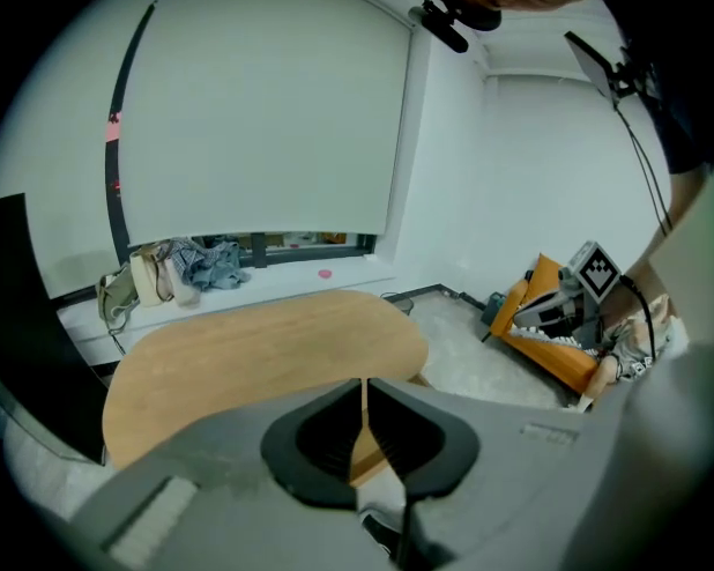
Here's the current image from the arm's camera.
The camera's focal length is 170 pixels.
- the spot at pixel (441, 238) to the spot at pixel (404, 209) dist (millimetres): 611
- the spot at pixel (441, 238) camera distance (millimetres): 1526
- sensor-to-spot at pixel (512, 348) distance (millimetres): 1139
- proximity winner the spot at pixel (379, 170) vs the spot at pixel (269, 143): spot at pixel (269, 143)
